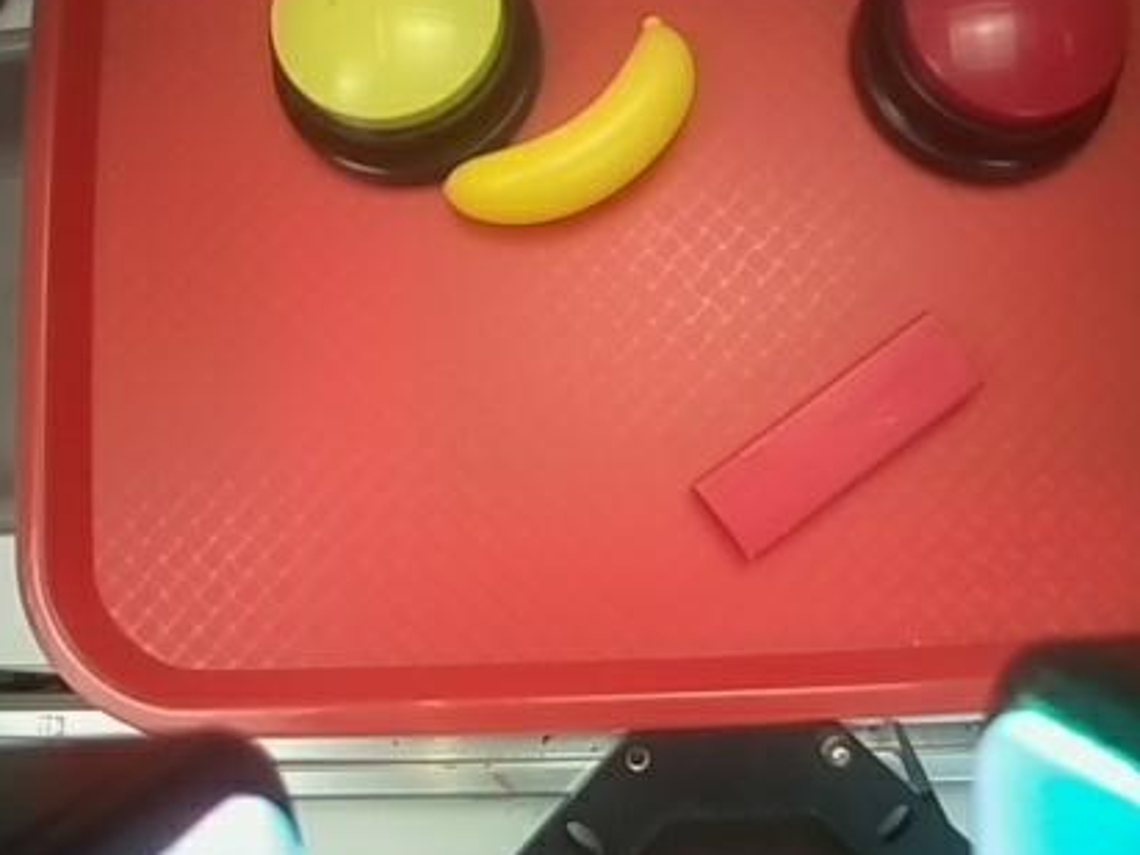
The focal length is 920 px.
Input: What is the real-world size of the block at its longest (mm)? Digits only.
Output: 93
Input: Can you estimate how wide the block actually is (mm)? Digits only.
Output: 28
Input: Quick one: depth of the block (mm)? Digits only.
Output: 280
